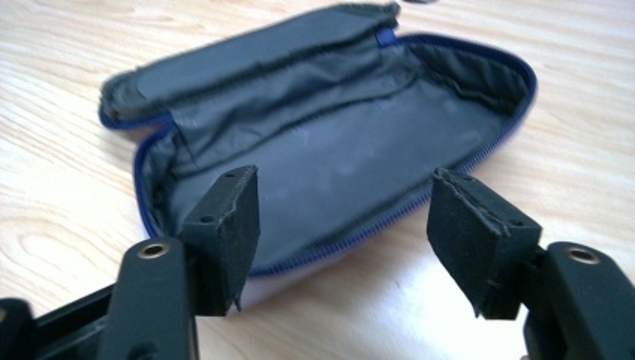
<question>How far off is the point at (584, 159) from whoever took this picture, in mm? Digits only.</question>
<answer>209</answer>
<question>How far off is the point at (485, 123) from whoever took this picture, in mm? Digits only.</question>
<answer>219</answer>
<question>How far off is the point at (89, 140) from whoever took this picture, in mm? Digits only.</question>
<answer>219</answer>
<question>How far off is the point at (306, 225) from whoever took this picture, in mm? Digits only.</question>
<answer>179</answer>
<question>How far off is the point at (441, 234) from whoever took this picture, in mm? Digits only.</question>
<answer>93</answer>
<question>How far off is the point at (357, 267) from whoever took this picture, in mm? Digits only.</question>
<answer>166</answer>
